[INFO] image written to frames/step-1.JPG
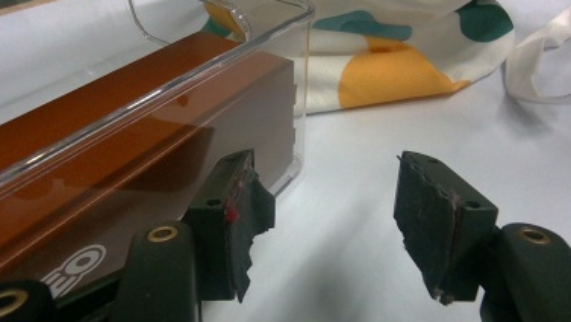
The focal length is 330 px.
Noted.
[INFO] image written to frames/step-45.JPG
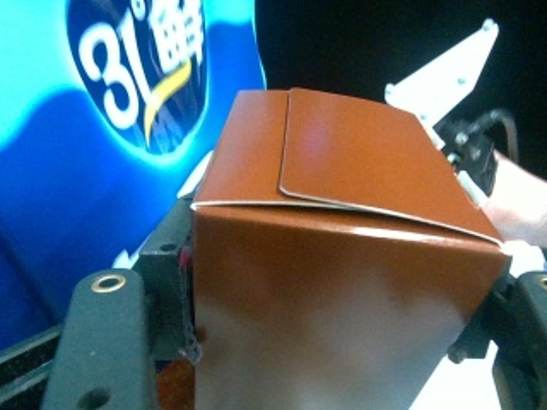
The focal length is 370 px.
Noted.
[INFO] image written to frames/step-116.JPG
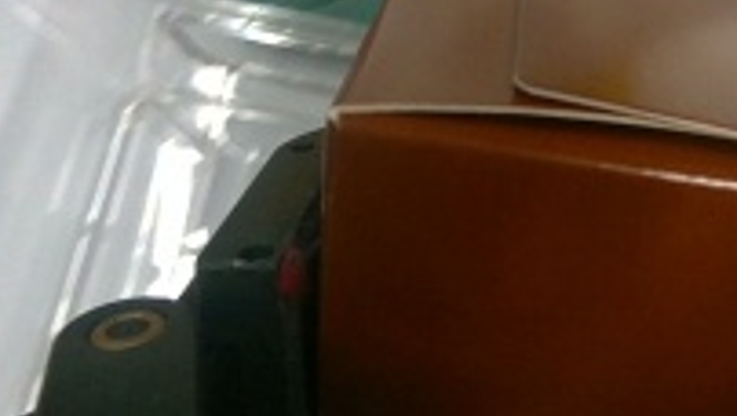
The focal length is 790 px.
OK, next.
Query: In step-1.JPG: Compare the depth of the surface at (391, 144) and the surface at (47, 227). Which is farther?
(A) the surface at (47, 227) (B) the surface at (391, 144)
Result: B
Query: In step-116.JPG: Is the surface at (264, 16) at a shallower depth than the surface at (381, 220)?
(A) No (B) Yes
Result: A
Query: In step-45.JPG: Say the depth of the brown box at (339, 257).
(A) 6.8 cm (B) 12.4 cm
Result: A
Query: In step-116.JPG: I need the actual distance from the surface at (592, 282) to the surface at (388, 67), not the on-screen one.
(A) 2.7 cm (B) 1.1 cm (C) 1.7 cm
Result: A
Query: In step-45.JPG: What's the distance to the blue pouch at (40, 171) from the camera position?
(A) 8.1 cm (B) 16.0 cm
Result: A
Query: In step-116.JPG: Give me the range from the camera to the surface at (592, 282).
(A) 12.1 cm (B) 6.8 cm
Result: B
